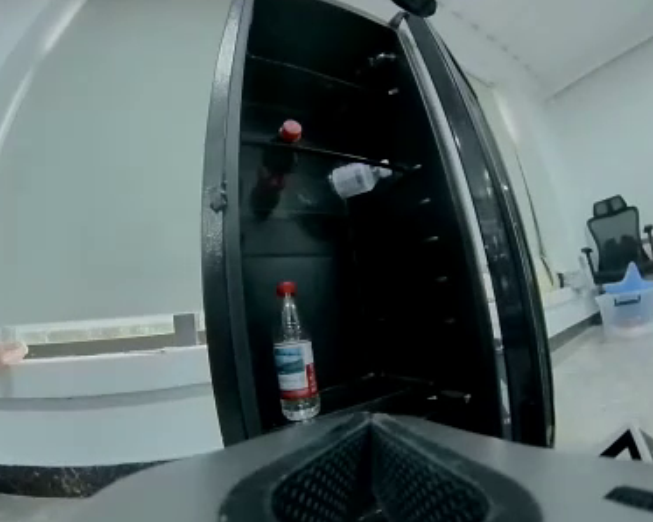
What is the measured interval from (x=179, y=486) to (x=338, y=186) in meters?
0.538

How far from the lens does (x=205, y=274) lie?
0.746 ft

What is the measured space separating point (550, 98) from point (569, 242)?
2.053 meters

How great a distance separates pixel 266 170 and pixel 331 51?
31.5 cm

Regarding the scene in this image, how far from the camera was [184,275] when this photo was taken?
2.965 ft

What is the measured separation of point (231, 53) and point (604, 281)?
261.2cm

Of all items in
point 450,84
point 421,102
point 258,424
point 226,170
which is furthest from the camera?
point 421,102

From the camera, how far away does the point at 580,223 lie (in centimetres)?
191.2

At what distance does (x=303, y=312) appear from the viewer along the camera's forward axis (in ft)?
1.871

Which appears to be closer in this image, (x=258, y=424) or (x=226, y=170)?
(x=258, y=424)

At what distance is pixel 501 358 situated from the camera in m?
0.326

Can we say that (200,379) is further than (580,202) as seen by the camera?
No

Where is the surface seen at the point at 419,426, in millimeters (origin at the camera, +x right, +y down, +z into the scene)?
(34, 64, 86)

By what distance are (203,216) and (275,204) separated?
357mm

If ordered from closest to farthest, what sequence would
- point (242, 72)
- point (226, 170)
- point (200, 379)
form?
1. point (226, 170)
2. point (242, 72)
3. point (200, 379)

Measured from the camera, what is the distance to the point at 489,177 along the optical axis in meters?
0.344

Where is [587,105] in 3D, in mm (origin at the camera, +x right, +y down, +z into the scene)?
(2889, -1893, 1942)

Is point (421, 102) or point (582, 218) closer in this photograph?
point (421, 102)

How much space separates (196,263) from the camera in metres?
0.929

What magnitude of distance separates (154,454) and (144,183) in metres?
0.920

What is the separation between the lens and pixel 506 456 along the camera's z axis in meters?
0.057

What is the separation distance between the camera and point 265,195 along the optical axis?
57.0 centimetres

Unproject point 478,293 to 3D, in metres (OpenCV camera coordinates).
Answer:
(0.227, 0.047, 0.352)
